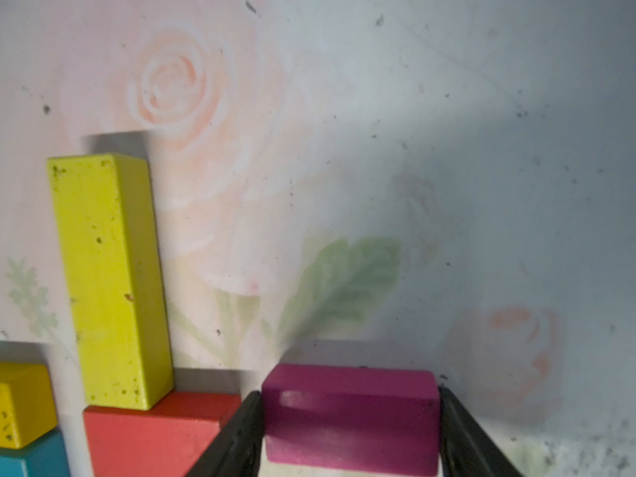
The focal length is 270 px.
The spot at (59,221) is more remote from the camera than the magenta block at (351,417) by 2 centimeters.
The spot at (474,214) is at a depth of 8 centimeters.
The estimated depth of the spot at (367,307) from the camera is 10 centimeters.
